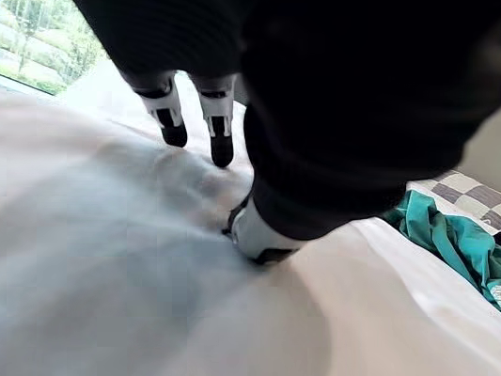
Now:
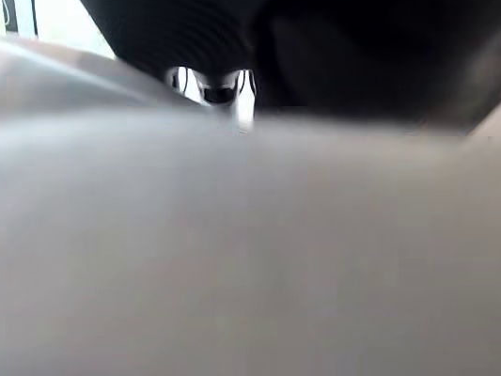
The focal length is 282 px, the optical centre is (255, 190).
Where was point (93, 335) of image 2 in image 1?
out of view
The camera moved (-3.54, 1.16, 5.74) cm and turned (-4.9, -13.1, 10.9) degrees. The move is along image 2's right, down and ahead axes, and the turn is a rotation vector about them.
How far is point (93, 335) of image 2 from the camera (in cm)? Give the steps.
Same point in image 1: out of view, so can't triangulate
Estimated depth ~ 4.7 cm
